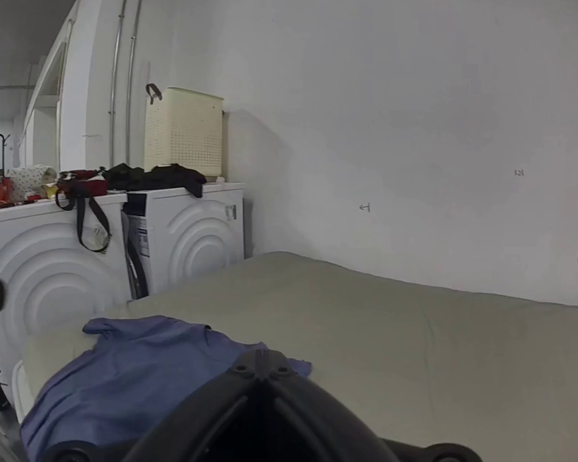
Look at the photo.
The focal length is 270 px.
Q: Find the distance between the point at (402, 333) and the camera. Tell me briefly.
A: From where the picture was taken, the point at (402, 333) is about 0.645 m away.
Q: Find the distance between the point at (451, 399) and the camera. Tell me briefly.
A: From where the picture was taken, the point at (451, 399) is about 0.397 m away.
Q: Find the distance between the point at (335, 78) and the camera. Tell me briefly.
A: From where the picture was taken, the point at (335, 78) is about 1.131 m away.
